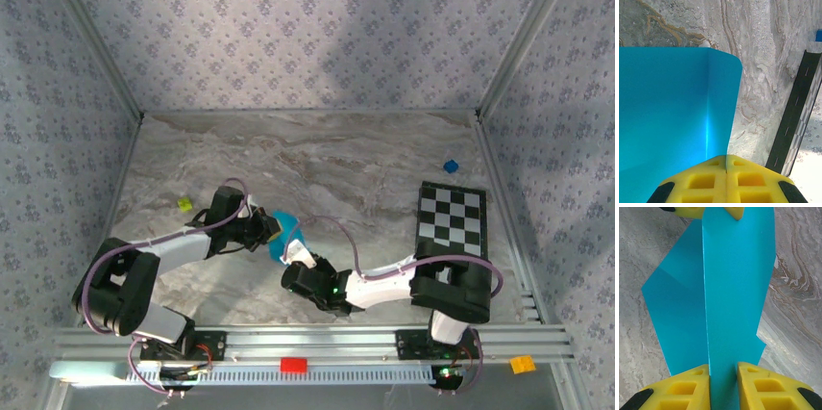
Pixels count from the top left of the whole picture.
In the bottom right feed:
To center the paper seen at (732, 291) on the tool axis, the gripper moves 0.004 metres to the right and 0.038 metres up.
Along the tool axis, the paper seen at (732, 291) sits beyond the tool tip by 0.027 metres.
